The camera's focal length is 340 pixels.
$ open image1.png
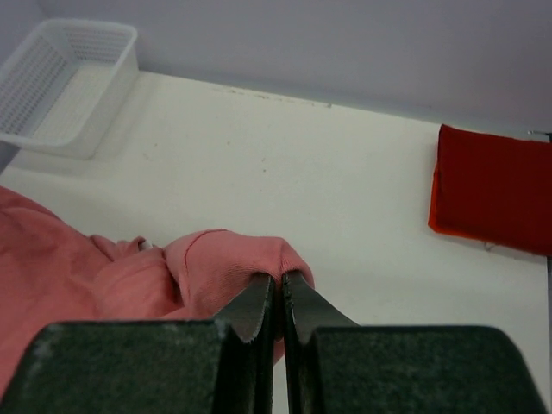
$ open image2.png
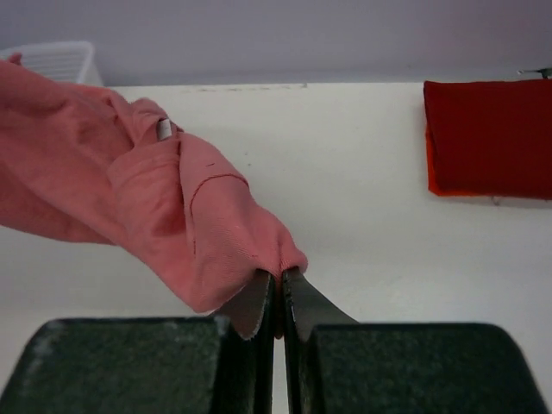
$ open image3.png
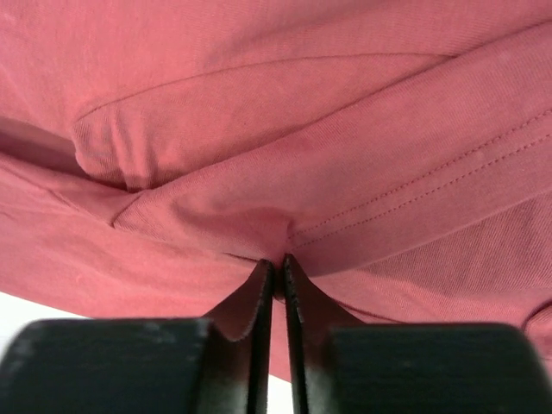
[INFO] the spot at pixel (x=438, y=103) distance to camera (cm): 10.7
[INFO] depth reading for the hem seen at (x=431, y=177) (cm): 12.0
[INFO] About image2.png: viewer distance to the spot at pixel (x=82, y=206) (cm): 24.2
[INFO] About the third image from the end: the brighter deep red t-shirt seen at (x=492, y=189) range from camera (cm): 57.8
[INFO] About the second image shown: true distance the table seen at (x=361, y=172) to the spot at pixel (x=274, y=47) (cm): 31.2
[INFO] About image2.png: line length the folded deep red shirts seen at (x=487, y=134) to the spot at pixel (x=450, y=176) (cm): 9.8
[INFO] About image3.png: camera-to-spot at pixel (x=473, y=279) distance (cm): 13.2
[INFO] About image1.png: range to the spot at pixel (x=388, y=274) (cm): 58.7
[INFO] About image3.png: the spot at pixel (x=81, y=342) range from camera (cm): 3.3
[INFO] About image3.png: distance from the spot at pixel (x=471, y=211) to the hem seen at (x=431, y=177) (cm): 1.8
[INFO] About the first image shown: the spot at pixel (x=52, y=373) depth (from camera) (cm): 3.1
